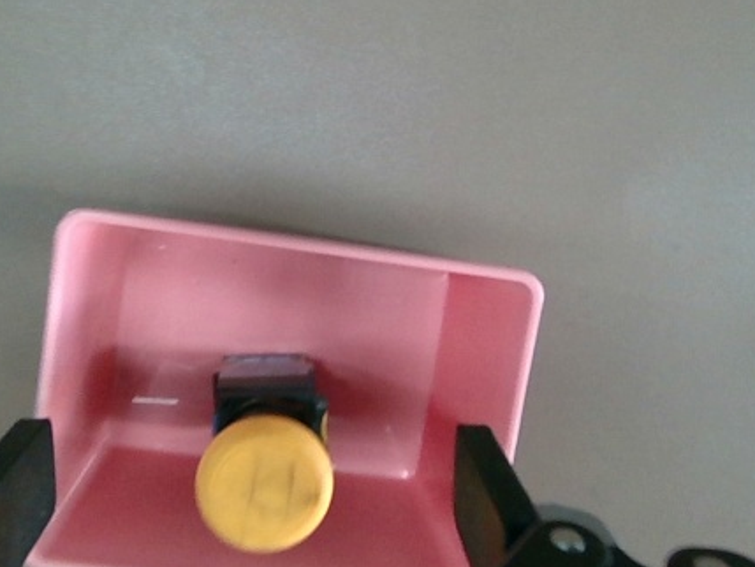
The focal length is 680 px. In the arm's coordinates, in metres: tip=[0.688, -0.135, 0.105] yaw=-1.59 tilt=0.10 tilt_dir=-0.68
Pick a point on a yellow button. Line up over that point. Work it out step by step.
Yellow button: pixel (263, 479)
Spot straight below the gripper: (258, 335)
Gap right in the picture ≈ 0.000 m
Gap up in the picture ≈ -0.022 m
Picture right, in the arm's axes = (cos(yaw), sin(yaw)) = (cos(-1.59), sin(-1.59)) = (-0.019, -1.000)
Picture up, in the arm's axes = (-sin(yaw), cos(yaw)) = (1.000, -0.019)
Move = gap right × picture right + gap up × picture up = 0.000 × (-0.019, -1.000) + (-0.022) × (1.000, -0.019) = (-0.022, 0.000) m
Goal = tip + move = (0.688, -0.135) + (-0.022, 0.000) = (0.666, -0.135) m
Length of the move = √((-0.022)² + 0.000²) = 0.022 m
Lined up before moving (within 0.02 m)? 0.022 ≥ 0.02, so no
